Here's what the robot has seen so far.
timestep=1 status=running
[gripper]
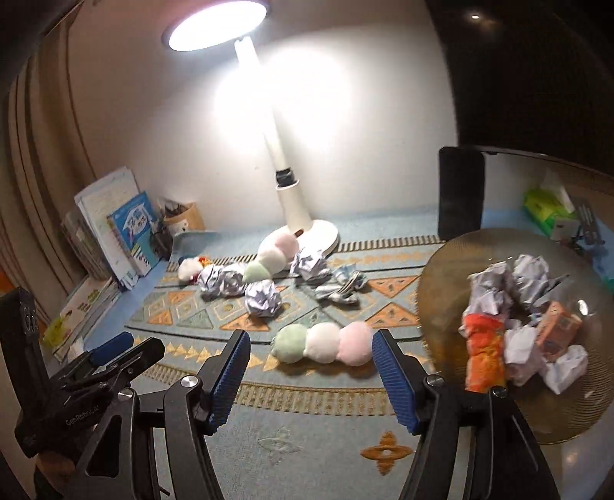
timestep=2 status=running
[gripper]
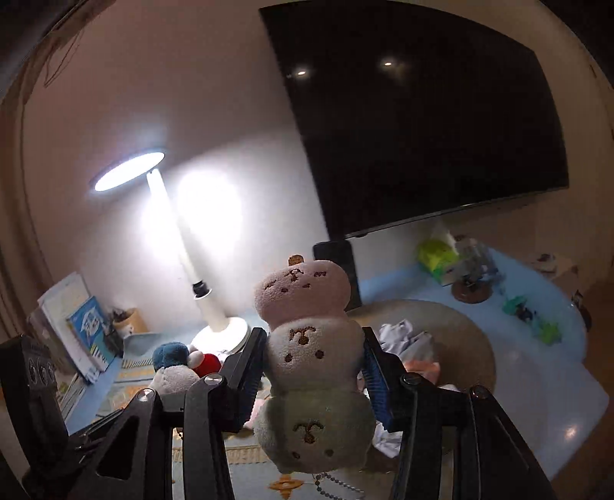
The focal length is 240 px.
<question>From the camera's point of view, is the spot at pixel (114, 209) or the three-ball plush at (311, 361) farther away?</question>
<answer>The spot at pixel (114, 209).</answer>
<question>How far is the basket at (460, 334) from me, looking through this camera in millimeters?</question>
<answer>256 mm.</answer>
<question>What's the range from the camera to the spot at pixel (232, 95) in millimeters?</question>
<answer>386 mm.</answer>
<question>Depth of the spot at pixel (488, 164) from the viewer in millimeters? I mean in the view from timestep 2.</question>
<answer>379 mm.</answer>
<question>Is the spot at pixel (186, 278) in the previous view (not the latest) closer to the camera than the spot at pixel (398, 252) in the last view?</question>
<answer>Yes.</answer>
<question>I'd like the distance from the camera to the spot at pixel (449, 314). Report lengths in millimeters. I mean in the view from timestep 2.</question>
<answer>286 mm.</answer>
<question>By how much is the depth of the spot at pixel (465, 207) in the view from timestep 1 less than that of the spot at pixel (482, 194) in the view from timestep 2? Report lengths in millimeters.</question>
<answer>108 mm.</answer>
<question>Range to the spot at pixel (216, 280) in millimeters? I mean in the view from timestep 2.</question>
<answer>547 mm.</answer>
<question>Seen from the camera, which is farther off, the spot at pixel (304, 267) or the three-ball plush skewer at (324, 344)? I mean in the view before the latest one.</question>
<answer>The spot at pixel (304, 267).</answer>
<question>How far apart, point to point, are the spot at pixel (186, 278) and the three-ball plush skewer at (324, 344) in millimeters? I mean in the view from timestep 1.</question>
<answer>331 mm.</answer>
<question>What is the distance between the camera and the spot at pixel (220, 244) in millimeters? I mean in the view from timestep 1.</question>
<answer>543 mm.</answer>
